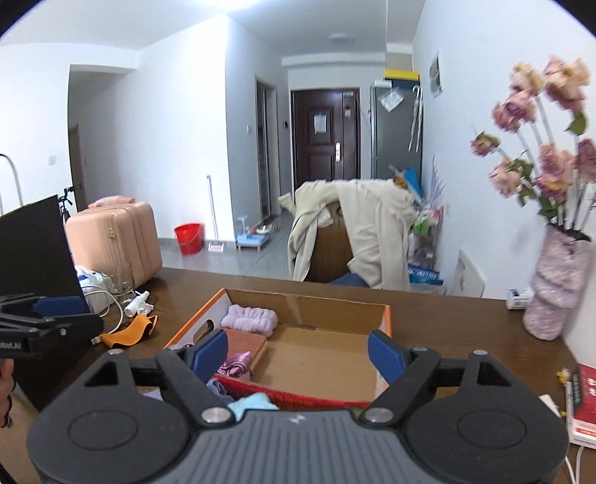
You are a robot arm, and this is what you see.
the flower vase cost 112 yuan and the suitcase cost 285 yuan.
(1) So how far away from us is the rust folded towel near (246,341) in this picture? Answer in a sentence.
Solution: From the lens, the rust folded towel near (246,341) is about 0.5 meters away.
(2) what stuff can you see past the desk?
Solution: a suitcase, red bucket, draped chair, dark door
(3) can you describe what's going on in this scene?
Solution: it's a bright room with white walls, seen from behind a black gripper with blue pads. a brown desk in front holds an open cardboard box with some folded cloths, plus a vase of flowers. further back there's a chair with a light garment over it, a suitcase, a red bucket and a dark door.
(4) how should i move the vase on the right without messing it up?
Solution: hold it steady around the body with a gentle grip and keep it upright so the flowers don't tip it over.
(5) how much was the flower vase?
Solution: the flower vase was 112 yuan.
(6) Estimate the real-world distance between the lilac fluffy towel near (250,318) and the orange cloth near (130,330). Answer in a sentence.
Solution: The distance from the lilac fluffy towel near (250,318) to the orange cloth near (130,330) is 0.3 meters.
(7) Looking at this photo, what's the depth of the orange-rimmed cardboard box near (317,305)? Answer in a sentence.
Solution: The picture puts the orange-rimmed cardboard box near (317,305) at a depth of 0.5 meters.
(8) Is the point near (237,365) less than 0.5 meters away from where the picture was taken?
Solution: yes
